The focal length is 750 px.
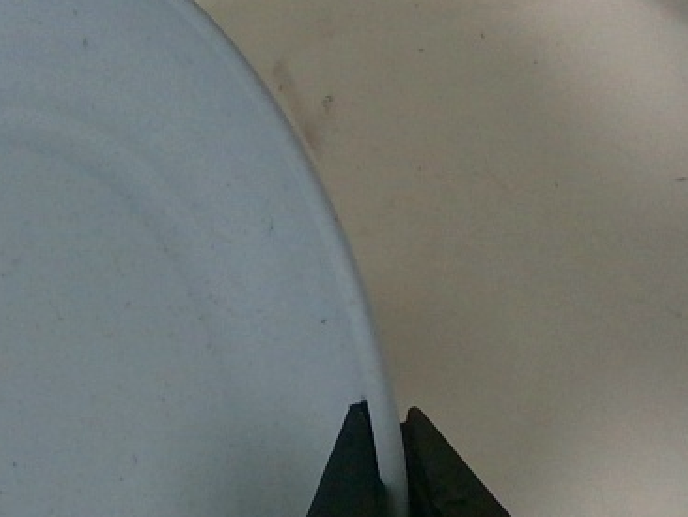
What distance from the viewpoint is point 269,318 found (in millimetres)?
116

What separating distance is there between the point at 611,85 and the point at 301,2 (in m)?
0.113

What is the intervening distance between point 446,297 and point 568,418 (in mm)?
46

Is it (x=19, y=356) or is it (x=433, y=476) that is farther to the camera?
(x=19, y=356)

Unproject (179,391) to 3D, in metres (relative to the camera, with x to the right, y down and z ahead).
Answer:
(-0.028, 0.023, 0.125)

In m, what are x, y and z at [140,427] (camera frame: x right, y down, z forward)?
(-0.035, 0.029, 0.127)

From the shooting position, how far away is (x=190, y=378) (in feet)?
0.407

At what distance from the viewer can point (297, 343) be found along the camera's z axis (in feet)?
0.370

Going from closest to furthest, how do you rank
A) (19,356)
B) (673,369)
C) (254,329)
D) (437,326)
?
1. (254,329)
2. (19,356)
3. (673,369)
4. (437,326)

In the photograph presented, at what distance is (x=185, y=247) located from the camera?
0.127 metres

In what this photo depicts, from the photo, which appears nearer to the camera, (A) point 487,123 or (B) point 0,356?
(B) point 0,356

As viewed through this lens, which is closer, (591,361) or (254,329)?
(254,329)

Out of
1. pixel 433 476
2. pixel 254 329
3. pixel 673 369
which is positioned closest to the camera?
pixel 433 476

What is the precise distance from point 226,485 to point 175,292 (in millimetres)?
33

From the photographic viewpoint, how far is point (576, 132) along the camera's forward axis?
218mm

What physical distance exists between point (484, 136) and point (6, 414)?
0.155 metres

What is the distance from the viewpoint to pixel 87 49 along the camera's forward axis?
0.136m

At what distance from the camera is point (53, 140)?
5.71 inches

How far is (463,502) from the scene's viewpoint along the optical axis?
8.0 centimetres

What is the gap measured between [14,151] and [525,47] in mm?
155

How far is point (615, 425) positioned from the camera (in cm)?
19.4

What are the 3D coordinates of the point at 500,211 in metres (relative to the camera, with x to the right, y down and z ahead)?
(0.045, -0.014, 0.220)

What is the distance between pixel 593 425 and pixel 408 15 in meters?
0.142
